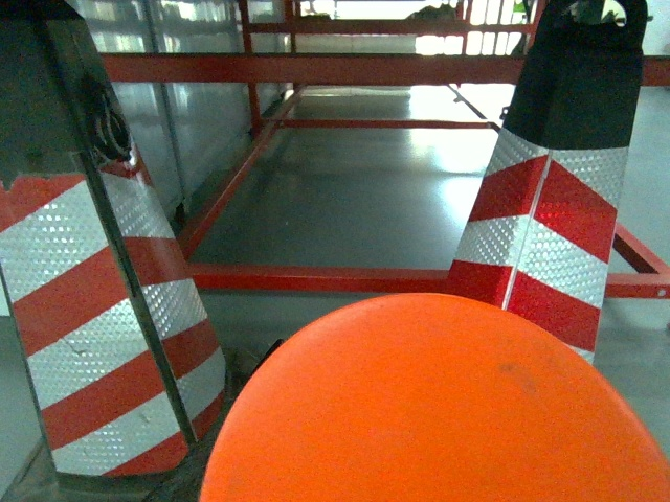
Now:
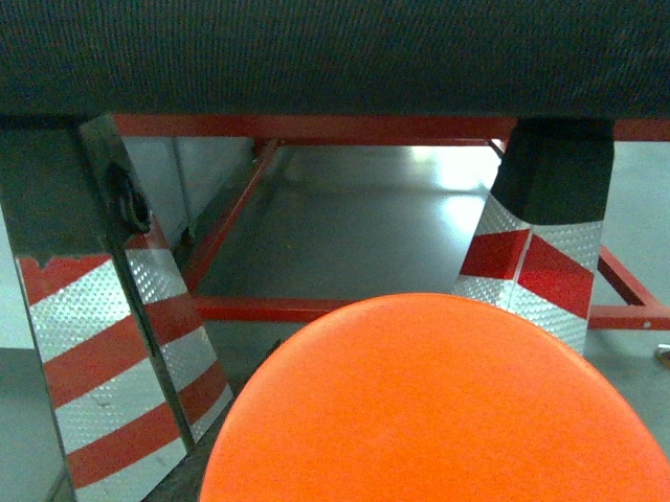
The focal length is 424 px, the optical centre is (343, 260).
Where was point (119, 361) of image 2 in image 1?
[97, 301]
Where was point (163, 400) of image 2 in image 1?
[146, 347]
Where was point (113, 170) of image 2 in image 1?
[88, 83]
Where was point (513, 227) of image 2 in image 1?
[529, 155]
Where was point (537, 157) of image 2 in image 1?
[557, 72]
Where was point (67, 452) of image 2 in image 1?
[42, 407]
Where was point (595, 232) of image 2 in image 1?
[619, 160]
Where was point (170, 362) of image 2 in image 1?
[152, 306]
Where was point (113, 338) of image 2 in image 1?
[89, 273]
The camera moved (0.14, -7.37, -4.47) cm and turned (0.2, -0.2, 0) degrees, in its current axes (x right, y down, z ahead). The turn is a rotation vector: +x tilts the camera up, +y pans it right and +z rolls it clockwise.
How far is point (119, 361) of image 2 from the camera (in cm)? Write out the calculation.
Same point in image 1: (97, 301)
Lens distortion: small
Corrected for the turn = (97, 301) rotated by (-0.2, 0.2, 0) degrees = (99, 302)
Disparity in y = 302 − 361 = -59 px
Pixels from centre = 302 − 260 = 42 px
Depth = (focal length × move down − pixels from centre × move ahead) / disparity = (424 × (-7.37) − 42 × (-4.47)) / (-59) = (-3124.88 − (-187.74)) / (-59) = -2937.14 / (-59) = 49.8 cm
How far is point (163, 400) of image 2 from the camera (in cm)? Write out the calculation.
Same point in image 1: (146, 347)
Lens distortion: small
Corrected for the turn = (146, 347) rotated by (-0.2, 0.2, 0) degrees = (148, 348)
Disparity in y = 348 − 400 = -52 px
Pixels from centre = 348 − 260 = 88 px
Depth = (focal length × move down − pixels from centre × move ahead) / disparity = (424 × (-7.37) − 88 × (-4.47)) / (-52) = (-3124.88 − (-393.36)) / (-52) = -2731.52 / (-52) = 52.5 cm
